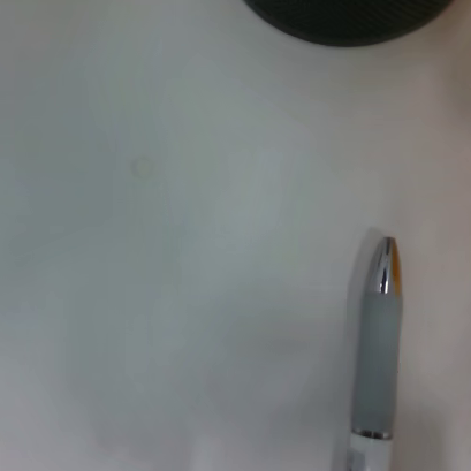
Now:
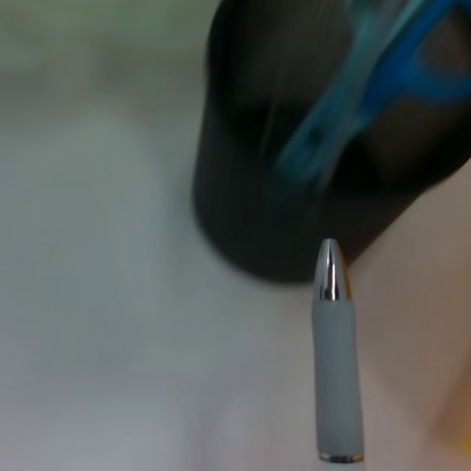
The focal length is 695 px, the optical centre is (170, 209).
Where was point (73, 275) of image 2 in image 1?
[93, 36]
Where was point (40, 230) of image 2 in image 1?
out of view
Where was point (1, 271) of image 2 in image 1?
[2, 44]
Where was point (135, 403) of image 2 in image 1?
[197, 186]
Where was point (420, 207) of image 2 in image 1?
out of view
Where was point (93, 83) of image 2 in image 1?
out of view
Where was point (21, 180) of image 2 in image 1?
out of view
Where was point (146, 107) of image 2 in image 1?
out of view
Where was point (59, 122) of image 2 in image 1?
out of view
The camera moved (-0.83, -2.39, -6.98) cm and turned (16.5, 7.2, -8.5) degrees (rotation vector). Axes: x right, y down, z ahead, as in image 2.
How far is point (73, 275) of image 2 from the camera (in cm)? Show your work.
Match in image 1: (93, 36)
Lens distortion: small
With the camera's turn undone = (93, 36) rotated by (-16.5, -7.2, 8.5) degrees = (18, 222)
Parallax in x = 18 - 73 = -55 px
Pixels from centre = 18 - 170 = -152 px
Depth = (focal length × move right - pixels from centre × move ahead) / parallax = (695 × (-0.83) - (-152) × (-6.98)) / (-55) = (-576.85 - 1060.96) / (-55) = -1637.81 / (-55) = 29.8 cm
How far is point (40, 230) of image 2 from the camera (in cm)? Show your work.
Match in image 1: out of view, so can't triangulate
Depth by eye ≈ 30.4 cm
